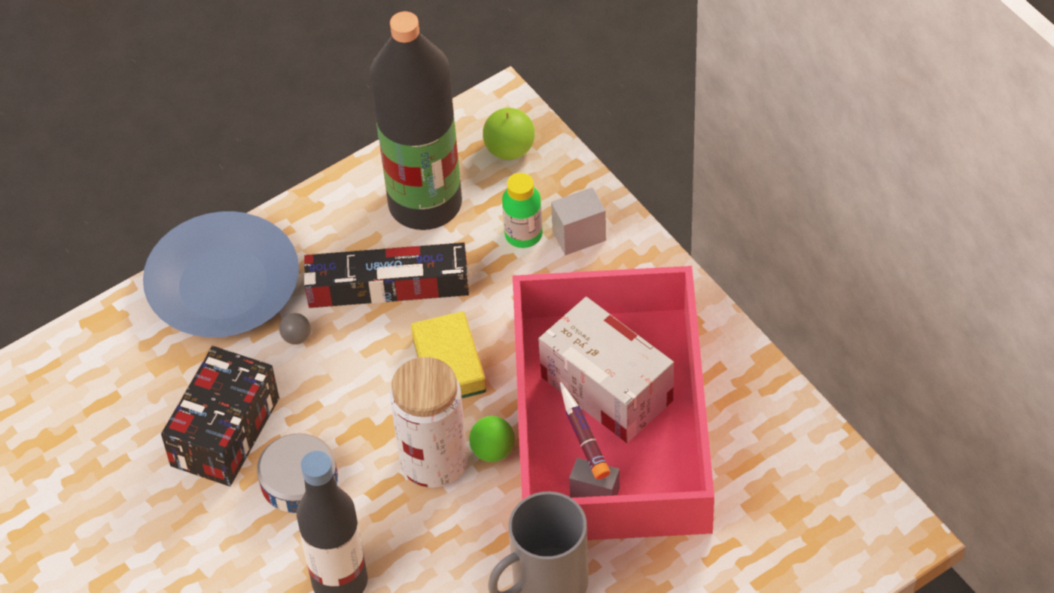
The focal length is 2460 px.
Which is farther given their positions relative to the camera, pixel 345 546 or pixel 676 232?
pixel 676 232

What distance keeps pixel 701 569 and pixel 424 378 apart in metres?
0.355

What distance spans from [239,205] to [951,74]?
142.8 centimetres

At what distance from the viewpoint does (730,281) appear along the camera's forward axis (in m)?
3.557

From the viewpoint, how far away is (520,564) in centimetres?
251.5

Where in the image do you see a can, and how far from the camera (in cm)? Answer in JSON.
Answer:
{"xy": [287, 470], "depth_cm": 264.6}

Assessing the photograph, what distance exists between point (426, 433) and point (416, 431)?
1.1cm

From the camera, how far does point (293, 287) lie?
2.804 metres

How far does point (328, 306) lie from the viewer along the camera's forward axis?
2813 mm

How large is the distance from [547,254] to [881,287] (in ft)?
1.737

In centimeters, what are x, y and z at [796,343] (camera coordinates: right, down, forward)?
(37.9, 6.6, 347.0)

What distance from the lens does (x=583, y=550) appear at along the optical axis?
2513 mm

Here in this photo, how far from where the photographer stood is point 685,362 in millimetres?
2747

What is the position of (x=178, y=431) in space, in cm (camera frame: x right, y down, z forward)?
(-37.4, 14.5, 264.2)

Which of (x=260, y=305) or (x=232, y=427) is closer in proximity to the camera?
(x=232, y=427)

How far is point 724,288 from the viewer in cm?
358.9

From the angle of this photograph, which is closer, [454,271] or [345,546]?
[345,546]

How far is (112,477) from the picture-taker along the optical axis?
105.94 inches
